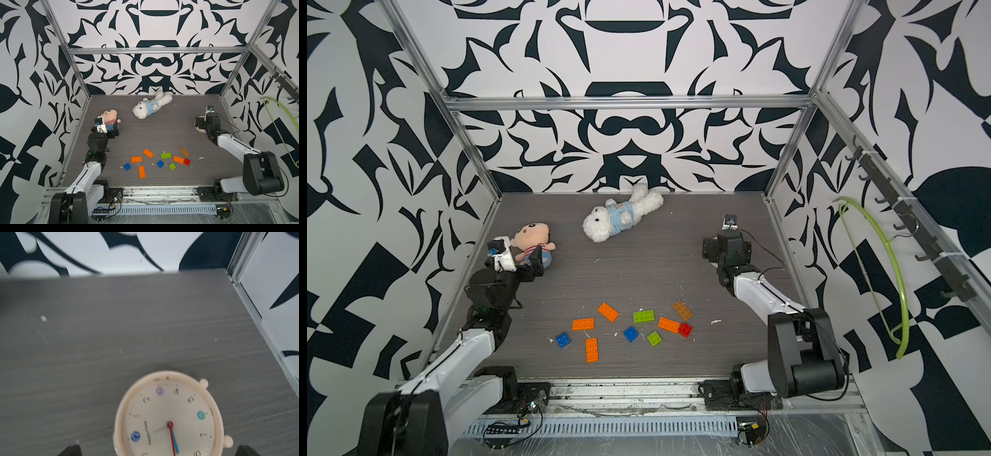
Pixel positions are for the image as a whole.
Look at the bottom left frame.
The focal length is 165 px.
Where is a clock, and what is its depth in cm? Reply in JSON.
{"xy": [168, 414], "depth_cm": 19.3}
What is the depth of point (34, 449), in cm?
19.5
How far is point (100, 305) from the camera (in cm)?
32.3
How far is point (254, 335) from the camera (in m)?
0.320
